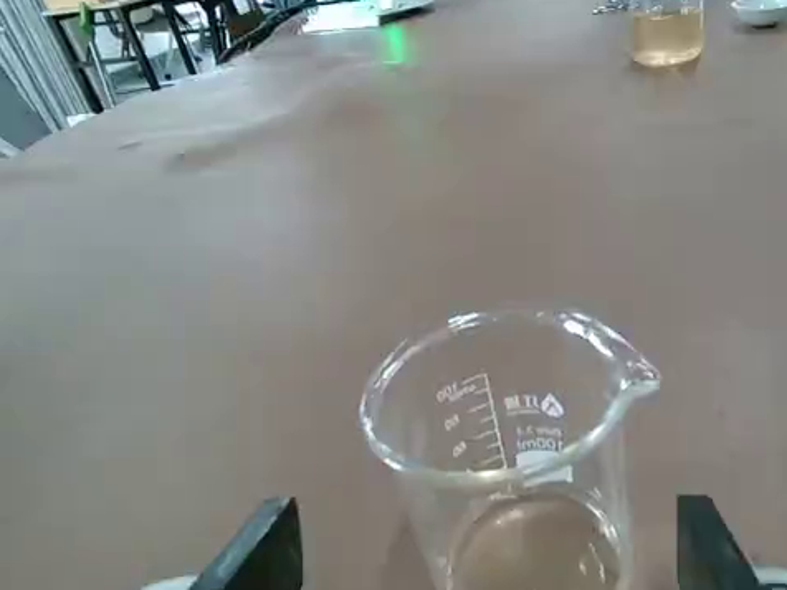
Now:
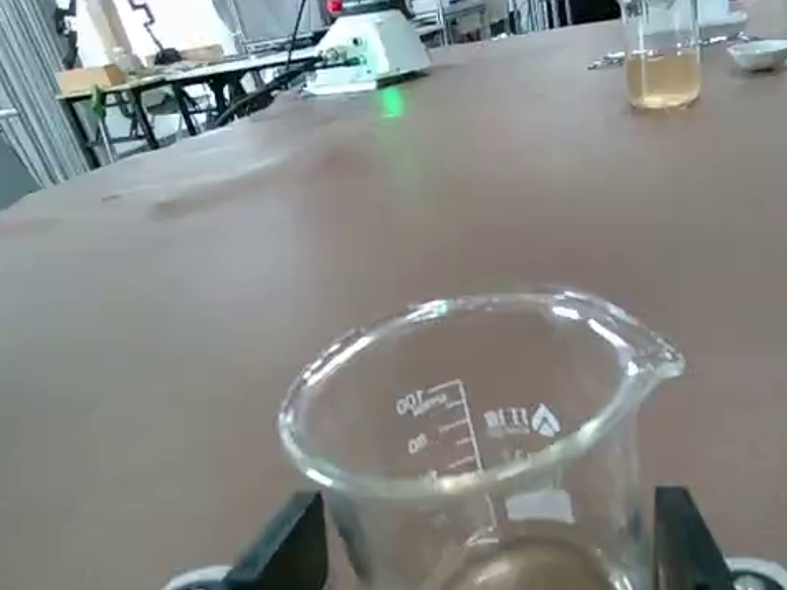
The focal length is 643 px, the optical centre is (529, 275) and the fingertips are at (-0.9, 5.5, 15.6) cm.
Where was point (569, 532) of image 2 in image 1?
[570, 490]
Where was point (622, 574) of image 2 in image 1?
[611, 522]
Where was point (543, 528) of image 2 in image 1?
[549, 487]
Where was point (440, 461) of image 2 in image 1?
[469, 435]
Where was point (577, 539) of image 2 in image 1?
[576, 495]
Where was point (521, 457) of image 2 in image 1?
[532, 433]
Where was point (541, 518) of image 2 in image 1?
[548, 481]
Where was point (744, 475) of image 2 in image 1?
[722, 446]
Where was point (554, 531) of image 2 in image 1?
[558, 489]
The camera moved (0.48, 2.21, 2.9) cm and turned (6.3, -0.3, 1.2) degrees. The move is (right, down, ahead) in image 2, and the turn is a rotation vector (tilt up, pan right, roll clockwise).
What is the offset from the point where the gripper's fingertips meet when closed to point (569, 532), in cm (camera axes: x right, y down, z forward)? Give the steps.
In image 1: (570, 490)
Lens distortion: small
Without the rotation = (570, 490) rotated by (-6.3, 0.3, -1.2) degrees = (581, 571)
Parallax in y = 571 - 532 = 39 px
Pixels from centre = 571 - 275 = 296 px
Depth = (focal length * move down - pixels from centre * move ahead) / parallax = (643 * 2.21 - 296 * 2.9) / 39 = (1421.03 - 858.4) / 39 = 562.63 / 39 = 14.4 cm
Right of the camera = (x - centre x) * depth / focal length = (569 - 529) * 14.4 / 643 = 0.9 cm
Down from the camera = (y - centre y) * depth / focal length = (532 - 275) * 14.4 / 643 = 5.8 cm
From the fingertips = (right, down, depth) - fingertips = (0.9, 5.8, 14.4) - (-0.9, 5.5, 15.6) = (1.8, 0.3, -1.2) cm
Would closing now pinch that exact spot? yes
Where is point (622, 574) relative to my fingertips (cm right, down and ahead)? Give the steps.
In image 1: (611, 522)
Lens distortion: small
Without the rotation = (611, 522) rotated by (-6.3, 0.3, -1.2) degrees = (625, 605)
Parallax in y = 605 - 574 = 31 px
Pixels from centre = 605 - 275 = 330 px
Depth = (focal length * move down - pixels from centre * move ahead) / parallax = (643 * 2.21 - 330 * 2.9) / 31 = (1421.03 - 957) / 31 = 464.03 / 31 = 15.0 cm
Right of the camera = (x - centre x) * depth / focal length = (622 - 529) * 15.0 / 643 = 2.2 cm
Down from the camera = (y - centre y) * depth / focal length = (574 - 275) * 15.0 / 643 = 7.0 cm
From the fingertips = (right, down, depth) - fingertips = (2.2, 7.0, 15.0) - (-0.9, 5.5, 15.6) = (3.1, 1.5, -0.6) cm
Would closing now pinch that exact spot? maybe
